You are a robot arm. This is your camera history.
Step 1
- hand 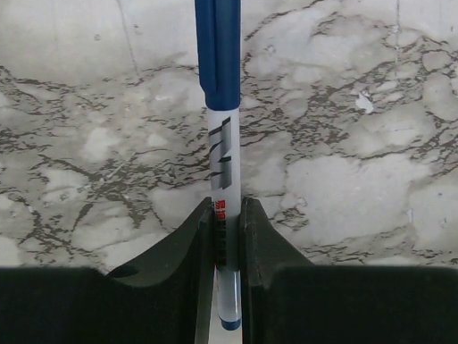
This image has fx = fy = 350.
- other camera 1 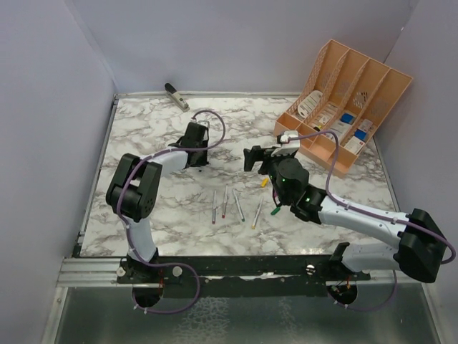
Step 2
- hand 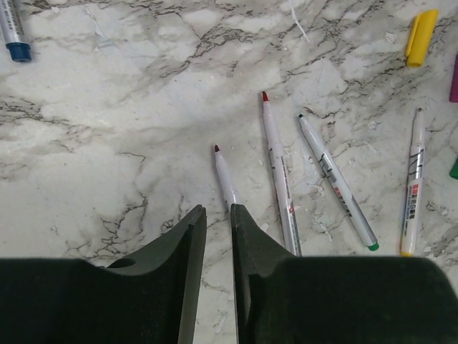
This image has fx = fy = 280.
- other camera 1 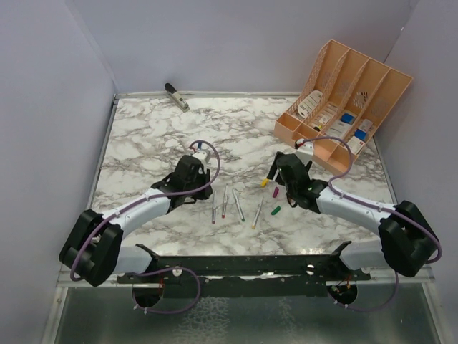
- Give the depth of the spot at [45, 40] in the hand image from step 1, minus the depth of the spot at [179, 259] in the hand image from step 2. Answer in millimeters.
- 55 mm
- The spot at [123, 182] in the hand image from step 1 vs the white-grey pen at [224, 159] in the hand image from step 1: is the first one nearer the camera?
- no
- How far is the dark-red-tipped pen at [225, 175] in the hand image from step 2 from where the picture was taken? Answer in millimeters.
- 190 mm
